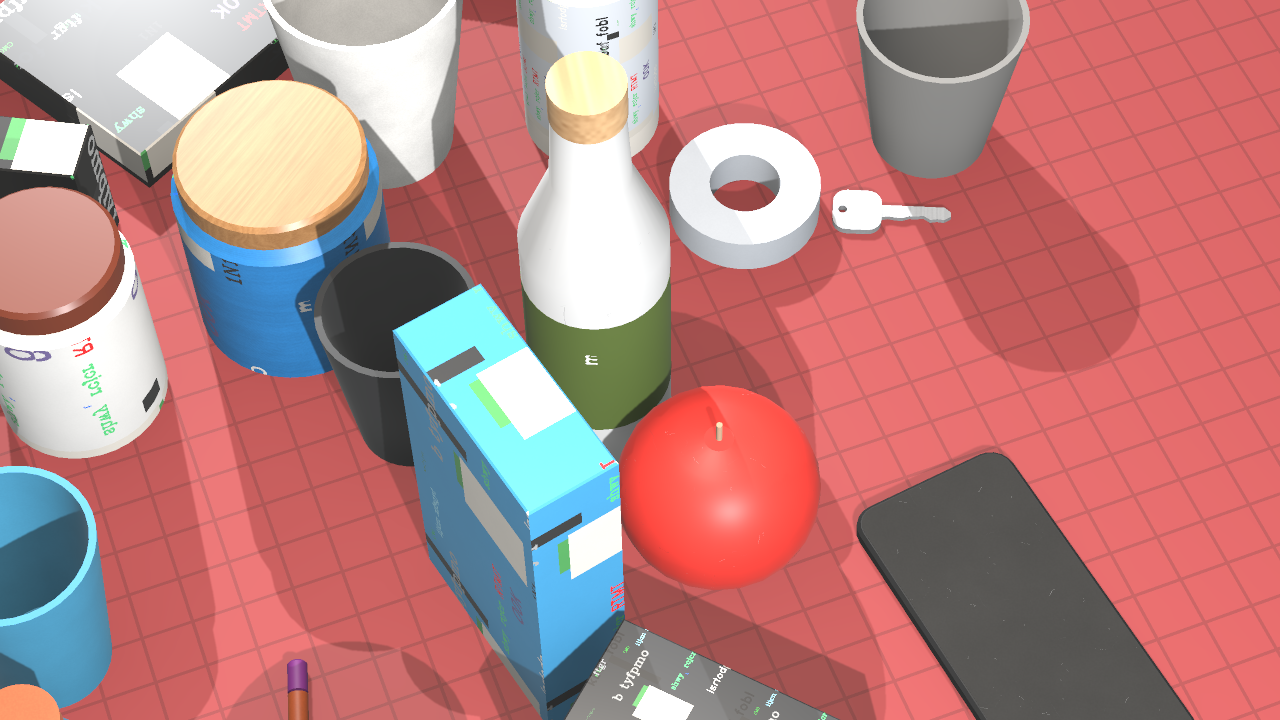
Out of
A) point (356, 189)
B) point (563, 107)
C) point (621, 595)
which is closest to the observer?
point (563, 107)

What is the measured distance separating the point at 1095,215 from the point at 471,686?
14.31 inches

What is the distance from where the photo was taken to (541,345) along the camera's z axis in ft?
3.55

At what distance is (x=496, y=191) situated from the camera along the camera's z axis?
1237mm

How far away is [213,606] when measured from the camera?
112.1 cm

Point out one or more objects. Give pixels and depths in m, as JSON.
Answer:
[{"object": "cup", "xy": [939, 46], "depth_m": 1.242}]

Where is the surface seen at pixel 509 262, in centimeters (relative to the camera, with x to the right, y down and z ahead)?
(-5.9, -4.4, 121.5)

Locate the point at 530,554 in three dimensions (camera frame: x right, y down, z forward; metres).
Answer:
(-0.039, 0.070, 0.968)

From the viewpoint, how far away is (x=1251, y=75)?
1.27 metres

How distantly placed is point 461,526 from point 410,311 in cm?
13.4

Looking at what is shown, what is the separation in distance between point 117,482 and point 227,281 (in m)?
0.10

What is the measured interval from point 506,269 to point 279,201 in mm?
146

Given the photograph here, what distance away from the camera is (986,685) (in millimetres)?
1087

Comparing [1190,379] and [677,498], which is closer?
[677,498]

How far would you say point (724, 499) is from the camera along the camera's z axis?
106.3 centimetres

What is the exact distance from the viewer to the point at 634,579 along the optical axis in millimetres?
1125

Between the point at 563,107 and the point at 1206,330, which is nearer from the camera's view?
the point at 563,107

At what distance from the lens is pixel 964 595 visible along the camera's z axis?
111.0 cm
